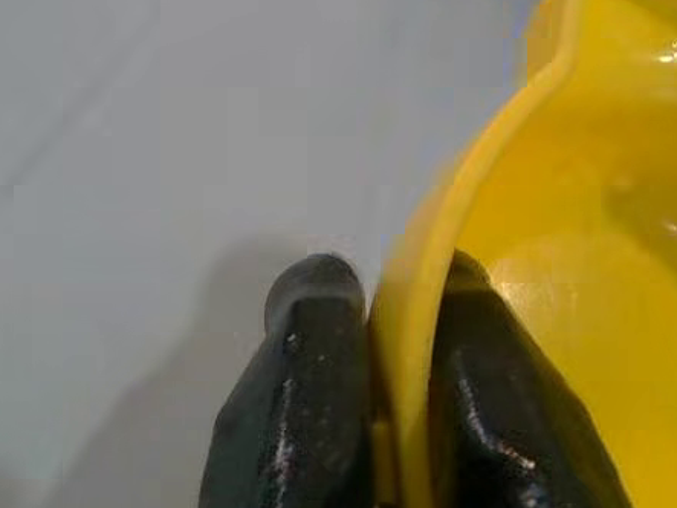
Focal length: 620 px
Is the camera more than 7 centimeters away from the spot at pixel 101,271? Reply YES or NO. YES
What's the z-distance of the spot at pixel 648,285 from the camera? about 14.0 centimeters
Which is closer to where the photo was taken from, the spot at pixel 138,213 or the spot at pixel 307,158? the spot at pixel 138,213
